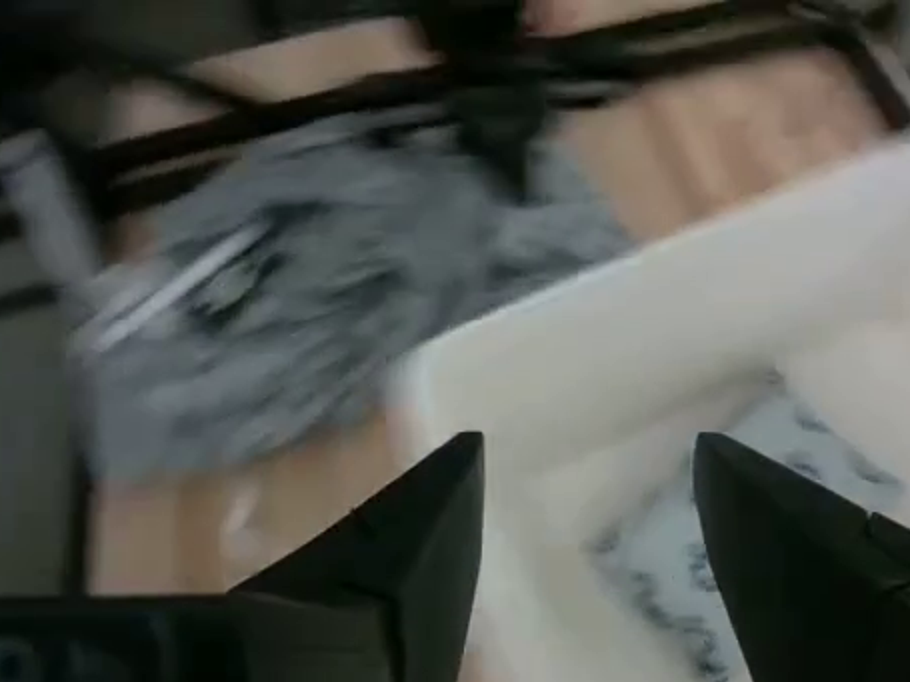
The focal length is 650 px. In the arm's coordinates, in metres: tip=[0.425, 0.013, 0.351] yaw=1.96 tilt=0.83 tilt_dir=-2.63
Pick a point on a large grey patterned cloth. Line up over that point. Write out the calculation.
Large grey patterned cloth: pixel (401, 251)
Going straight down, the gripper lands at: (631, 631)
Gap right in the picture ≈ -0.146 m
Gap up in the picture ≈ 0.242 m
Picture right, in the arm's axes = (cos(yaw), sin(yaw)) = (cos(1.96), sin(1.96)) = (-0.379, 0.925)
Picture up, in the arm's axes = (-sin(yaw), cos(yaw)) = (-0.925, -0.379)
Move = gap right * picture right + gap up * picture up = -0.146 * (-0.379, 0.925) + 0.242 * (-0.925, -0.379) = (-0.169, -0.227) m
New position = tip + move = (0.425, 0.013) + (-0.169, -0.227) = (0.256, -0.214) m
Length of the move = sqrt((-0.169)^2 + (-0.227)^2) = 0.283 m
Already lined up (within 0.02 m)? 0.283 >= 0.02, so no
